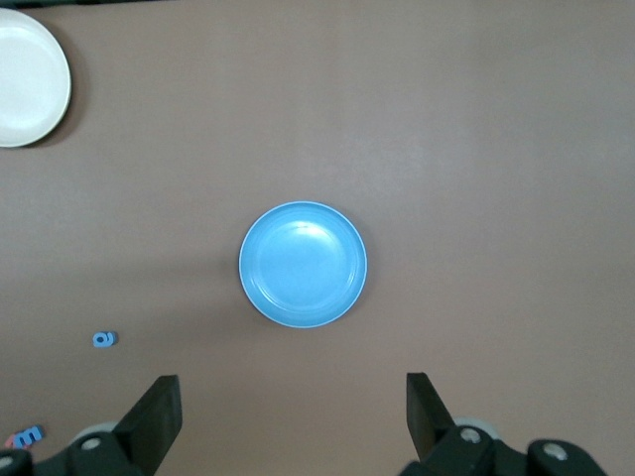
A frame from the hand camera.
### I want to know how far the blue plate near (303, 265) is from point (368, 452).
roughly 0.336 m

### I want to know how far point (383, 390) is from point (505, 455).
roughly 0.566 m

### I want to know how far point (23, 67) is from point (228, 200).
roughly 0.372 m

### I want to know how far point (57, 425) is from point (601, 198).
roughly 0.967 m

### Find the depth of point (368, 452).
roughly 0.639 m

### From where this photo was taken, how far away is point (383, 390)?
roughly 0.631 m

